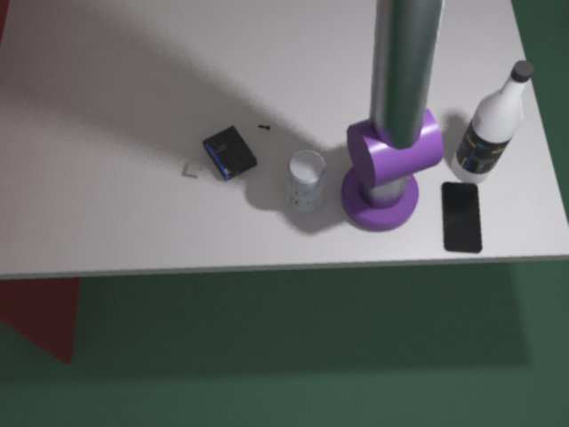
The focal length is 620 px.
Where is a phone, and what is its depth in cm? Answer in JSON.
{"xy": [461, 217], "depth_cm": 115.9}
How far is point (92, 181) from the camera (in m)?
1.20
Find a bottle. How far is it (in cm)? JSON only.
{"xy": [492, 127], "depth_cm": 103.2}
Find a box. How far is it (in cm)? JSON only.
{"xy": [229, 153], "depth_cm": 119.9}
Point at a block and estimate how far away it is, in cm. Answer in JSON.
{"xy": [194, 169], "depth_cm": 119.8}
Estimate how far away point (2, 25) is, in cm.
135.9
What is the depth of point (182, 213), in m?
1.17
